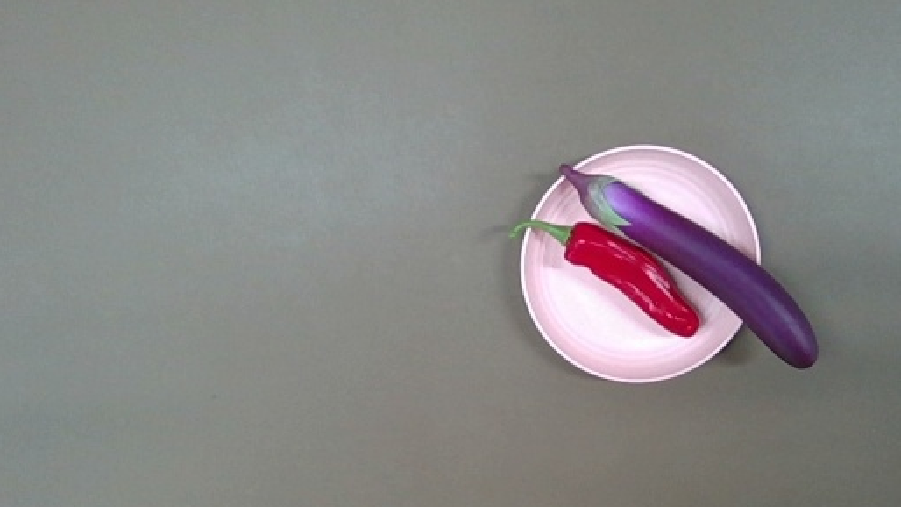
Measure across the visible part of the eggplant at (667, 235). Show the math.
Real size ≈ 22.6 cm
Endpoints: (586, 174), (817, 347)
Size in pixels = √((817 − 586)² + (347 − 174)²) = 289 px
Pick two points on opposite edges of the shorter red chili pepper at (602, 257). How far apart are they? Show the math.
Real size ≈ 15.3 cm
Endpoints: (543, 221), (698, 315)
Size in pixels = √((698 − 543)² + (315 − 221)²) = 181 px
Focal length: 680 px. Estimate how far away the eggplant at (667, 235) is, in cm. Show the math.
Depth = focal length × real size / size in pixels = 680 × 22.6 / 289 = 53.2 cm
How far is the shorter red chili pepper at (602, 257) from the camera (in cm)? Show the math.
Depth = focal length × real size / size in pixels = 680 × 15.3 / 181 = 57.5 cm
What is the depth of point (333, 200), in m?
0.598
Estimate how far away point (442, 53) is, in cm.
57.1
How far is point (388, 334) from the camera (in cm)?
61.7
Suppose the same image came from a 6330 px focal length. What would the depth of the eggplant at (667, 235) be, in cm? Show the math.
Depth = focal length × real size / size in pixels = 6330 × 22.6 / 289 = 495.0 cm
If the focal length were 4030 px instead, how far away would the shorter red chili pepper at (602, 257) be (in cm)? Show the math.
Depth = focal length × real size / size in pixels = 4030 × 15.3 / 181 = 340.7 cm
